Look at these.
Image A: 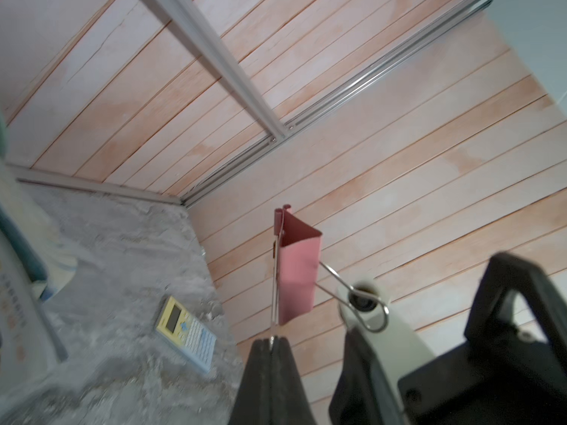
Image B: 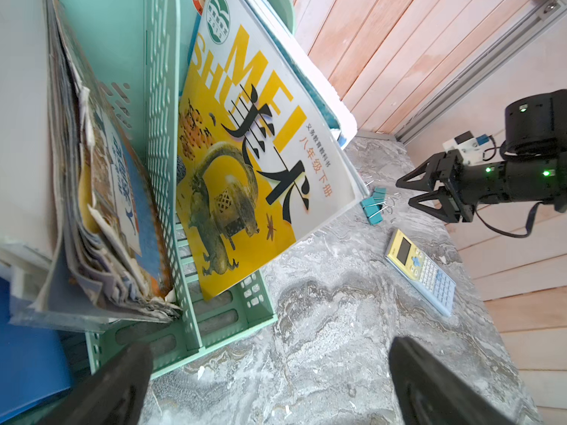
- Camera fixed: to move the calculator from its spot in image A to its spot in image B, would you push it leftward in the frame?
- no
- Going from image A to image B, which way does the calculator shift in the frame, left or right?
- right
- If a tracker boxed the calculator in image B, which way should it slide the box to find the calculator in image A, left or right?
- left
